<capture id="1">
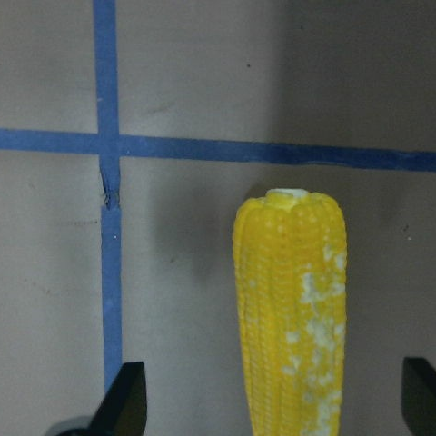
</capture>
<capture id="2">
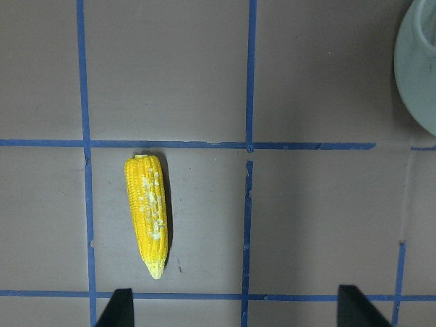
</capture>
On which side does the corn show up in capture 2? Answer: left
